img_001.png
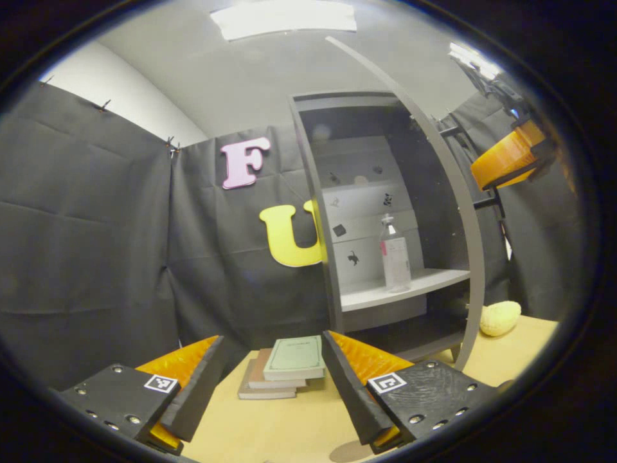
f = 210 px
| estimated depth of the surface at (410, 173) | 27.3 inches. |
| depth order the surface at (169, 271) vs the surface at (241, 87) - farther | The surface at (241, 87). |
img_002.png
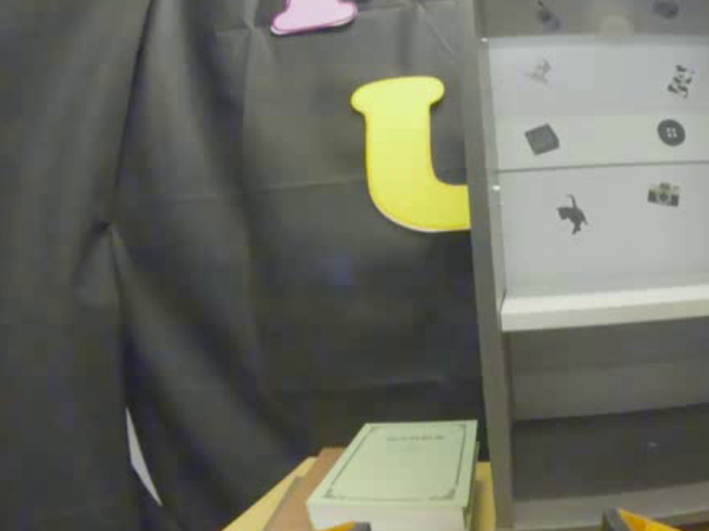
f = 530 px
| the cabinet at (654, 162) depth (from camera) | 23.9 inches. |
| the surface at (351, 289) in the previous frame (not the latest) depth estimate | 23.2 inches. |
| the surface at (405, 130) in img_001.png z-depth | 23.7 inches. |
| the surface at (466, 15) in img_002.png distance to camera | 15.3 inches. |
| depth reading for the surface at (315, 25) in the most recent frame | 39.3 inches. |
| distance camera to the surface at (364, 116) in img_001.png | 23.7 inches. |
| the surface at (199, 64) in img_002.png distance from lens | 41.5 inches. |
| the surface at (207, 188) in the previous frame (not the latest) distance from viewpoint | 39.7 inches. |
